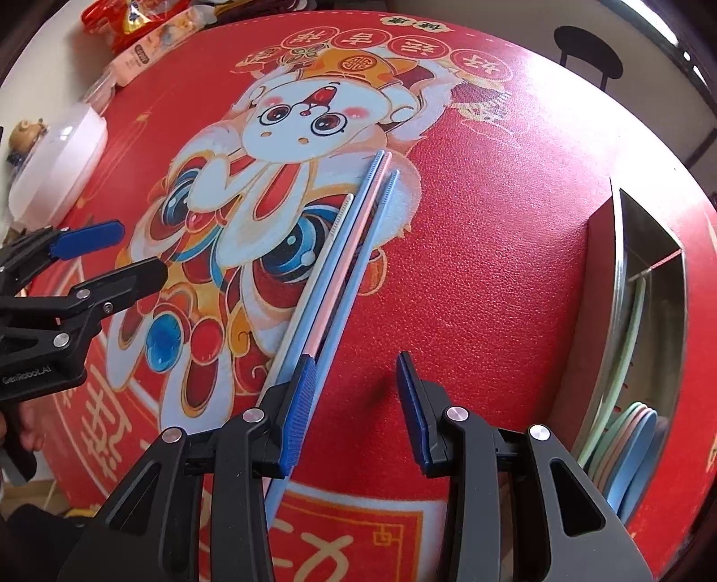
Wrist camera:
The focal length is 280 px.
Point column 518, row 86 — depth, in inches? Leave out the unit.
=> 7.2
Can you estimate how far point column 198, row 319 is from point column 518, row 86, in inches? Leave out the unit.
=> 13.7
Need depth of point column 506, row 106 from the camera. Use inches. Leave out the unit.
=> 6.8
What's the depth to point column 357, row 301, in inches? Leave out the unit.
=> 5.5
How far from the camera would you say point column 394, row 425 is, in inches? Leave out the unit.
=> 4.8
Point column 328, row 421 or point column 198, row 319, farther from camera?
=> point column 198, row 319
Any idea how far point column 494, row 220 is from point column 357, row 301, in inches? Leave out the unit.
=> 3.8
What's the distance between point column 328, row 421 and point column 506, row 106, in inches? Leave out the unit.
=> 10.9
